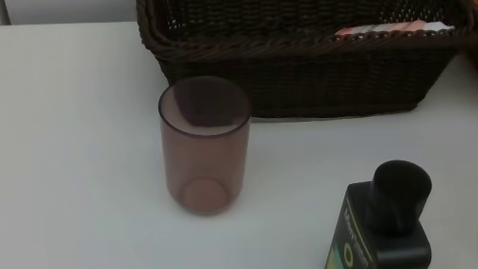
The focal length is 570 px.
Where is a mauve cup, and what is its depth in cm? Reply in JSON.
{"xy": [206, 110], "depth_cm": 43.8}
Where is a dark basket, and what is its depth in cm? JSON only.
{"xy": [257, 32], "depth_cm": 62.5}
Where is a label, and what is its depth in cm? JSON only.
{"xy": [350, 259], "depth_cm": 37.3}
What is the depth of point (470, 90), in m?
0.590
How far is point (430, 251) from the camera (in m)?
0.332
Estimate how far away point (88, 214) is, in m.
0.469
